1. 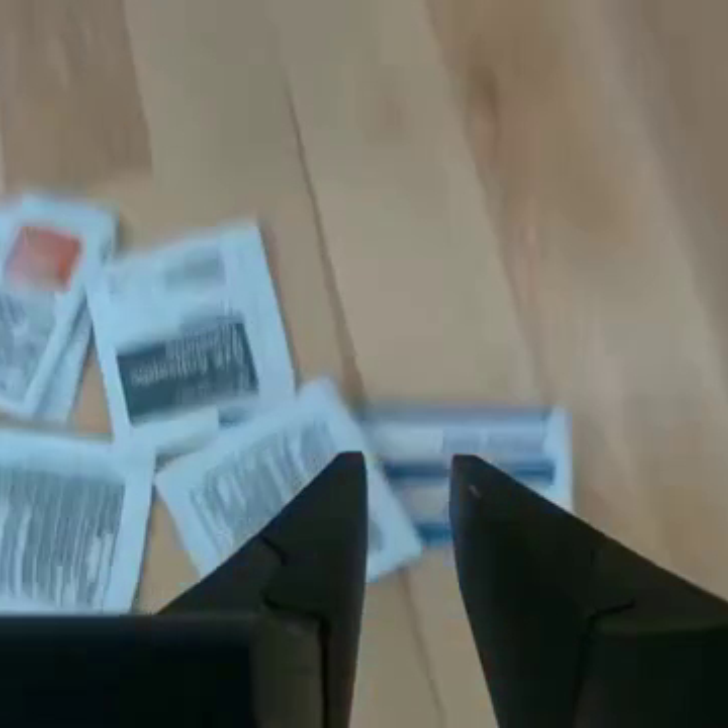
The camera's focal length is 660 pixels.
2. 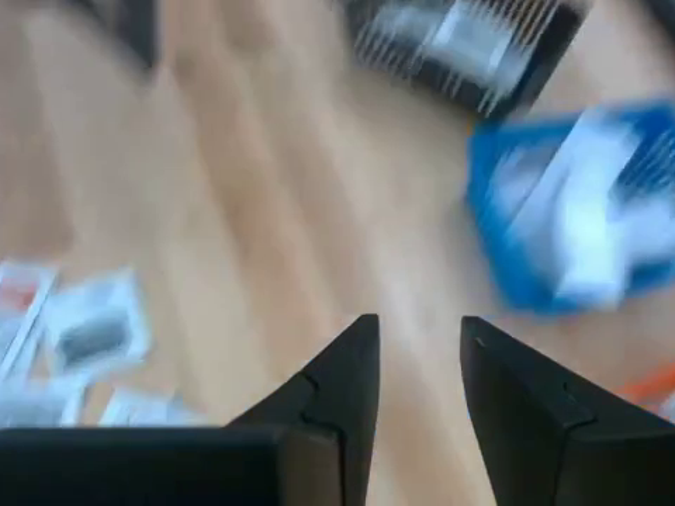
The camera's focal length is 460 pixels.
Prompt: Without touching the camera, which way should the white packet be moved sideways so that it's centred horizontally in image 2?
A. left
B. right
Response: B

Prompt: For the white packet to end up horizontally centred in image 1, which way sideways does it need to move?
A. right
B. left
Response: A

